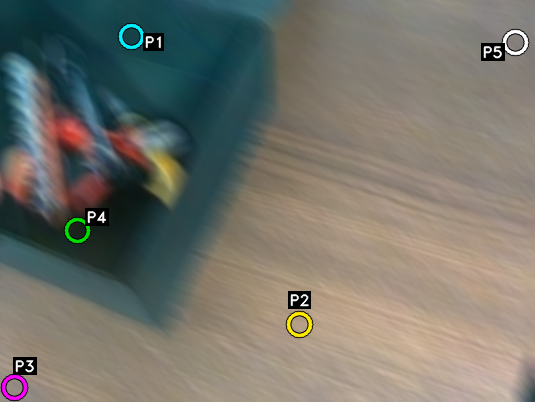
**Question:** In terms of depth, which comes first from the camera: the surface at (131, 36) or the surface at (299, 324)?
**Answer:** The surface at (299, 324)

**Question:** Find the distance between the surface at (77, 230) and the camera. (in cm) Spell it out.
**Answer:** Forty centimetres

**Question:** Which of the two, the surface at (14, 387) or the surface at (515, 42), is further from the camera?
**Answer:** The surface at (515, 42)

